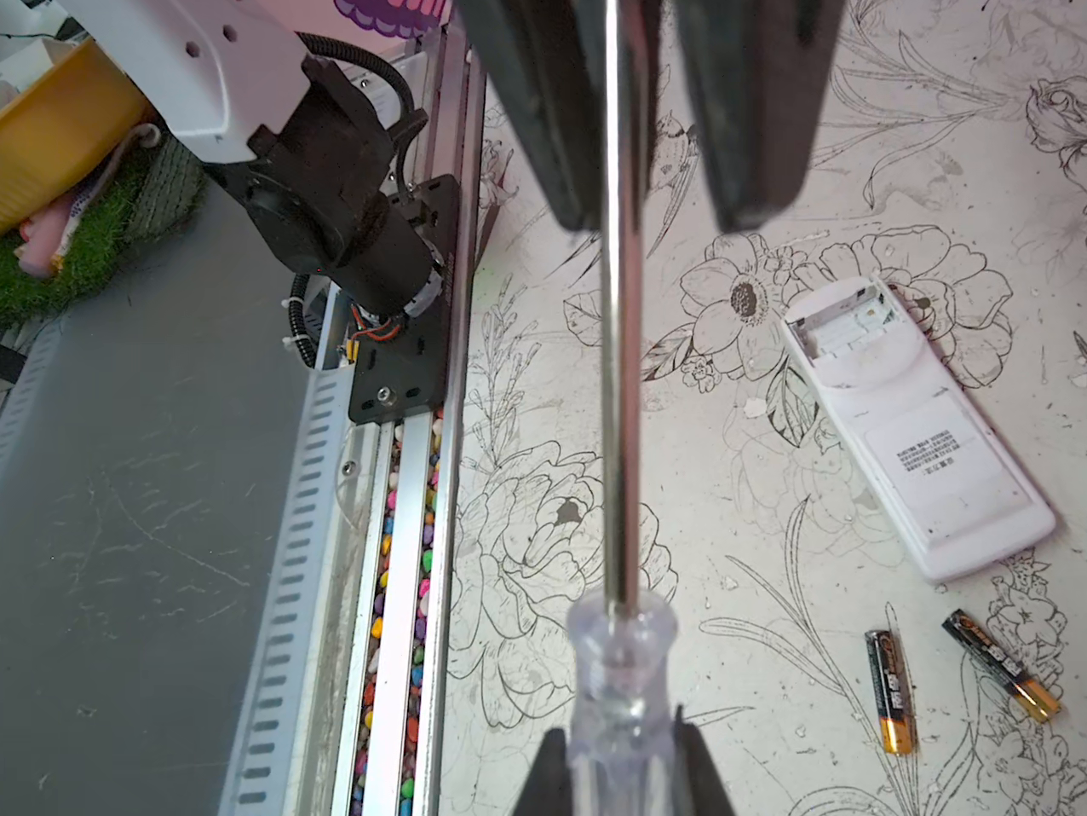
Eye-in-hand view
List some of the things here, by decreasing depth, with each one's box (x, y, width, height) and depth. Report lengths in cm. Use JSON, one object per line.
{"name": "white remote control", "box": [783, 278, 272, 304], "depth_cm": 24.2}
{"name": "AA battery", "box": [866, 630, 48, 125], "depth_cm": 23.0}
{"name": "AA battery", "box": [943, 610, 118, 113], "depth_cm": 21.7}

